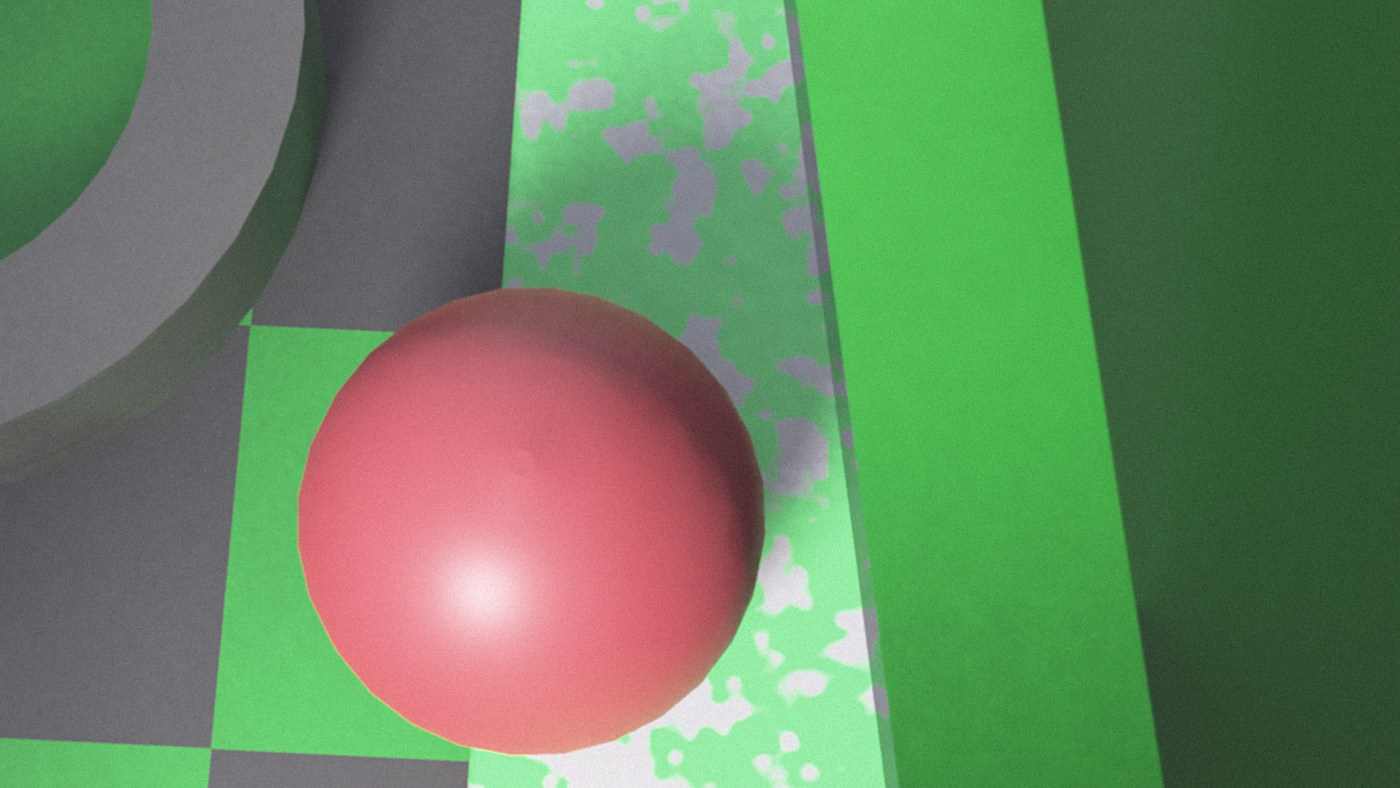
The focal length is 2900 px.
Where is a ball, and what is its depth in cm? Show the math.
Pixel: (531, 521)
Edges: (345, 382), (717, 661)
Apparent size = sqrt((717 - 345)^2 + (661 - 382)^2) = 465 px
Actual size ≈ 5.5 cm
Distance = focal length * actual size / apparent size = 2900 * 5.5 / 465 = 34.3 cm
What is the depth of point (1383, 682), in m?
0.780
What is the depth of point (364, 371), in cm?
34.4
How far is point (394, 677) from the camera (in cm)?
33.7
